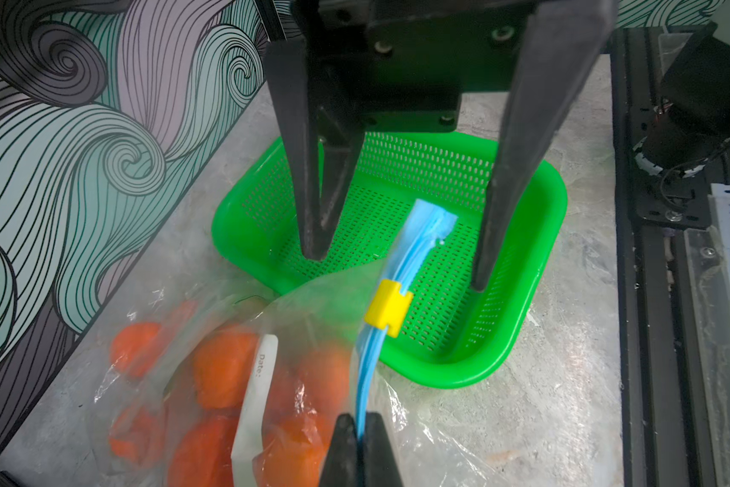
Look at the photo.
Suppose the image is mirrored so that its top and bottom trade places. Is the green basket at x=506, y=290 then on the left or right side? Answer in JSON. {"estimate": "right"}
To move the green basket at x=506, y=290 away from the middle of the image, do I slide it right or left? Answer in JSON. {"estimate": "right"}
